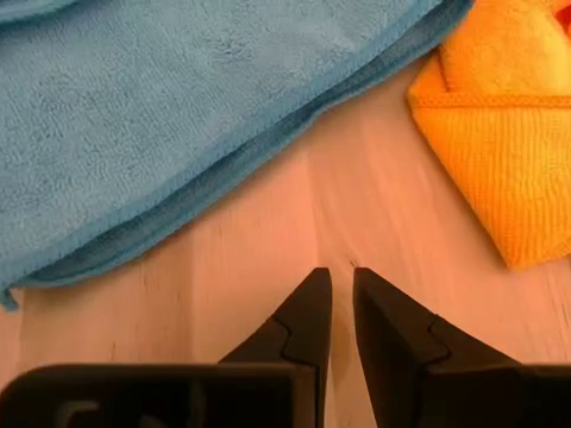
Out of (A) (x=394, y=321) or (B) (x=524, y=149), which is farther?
(B) (x=524, y=149)

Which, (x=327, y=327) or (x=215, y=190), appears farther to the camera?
(x=215, y=190)

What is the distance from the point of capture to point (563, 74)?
0.133 metres

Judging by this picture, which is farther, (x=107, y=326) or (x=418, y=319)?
(x=107, y=326)

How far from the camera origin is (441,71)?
147 mm

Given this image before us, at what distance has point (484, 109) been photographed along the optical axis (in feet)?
0.433

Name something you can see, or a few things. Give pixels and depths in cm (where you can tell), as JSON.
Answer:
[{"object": "sky-blue microfiber towel", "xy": [136, 107]}, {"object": "crumpled orange microfiber towel", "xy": [562, 131], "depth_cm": 12.5}]

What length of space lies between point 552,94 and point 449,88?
3.5cm

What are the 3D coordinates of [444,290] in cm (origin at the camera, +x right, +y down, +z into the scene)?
(5.3, 2.6, 12.6)

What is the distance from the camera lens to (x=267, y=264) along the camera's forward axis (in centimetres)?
12.5

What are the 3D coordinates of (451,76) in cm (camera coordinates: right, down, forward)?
(6.3, -5.2, 14.2)

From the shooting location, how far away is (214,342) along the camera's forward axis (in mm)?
116

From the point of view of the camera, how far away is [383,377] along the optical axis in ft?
0.259

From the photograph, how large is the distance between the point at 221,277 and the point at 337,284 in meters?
0.037

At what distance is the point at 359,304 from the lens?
97mm

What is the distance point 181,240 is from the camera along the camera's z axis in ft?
0.409

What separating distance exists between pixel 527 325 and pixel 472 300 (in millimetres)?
20

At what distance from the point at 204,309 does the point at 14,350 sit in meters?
0.053
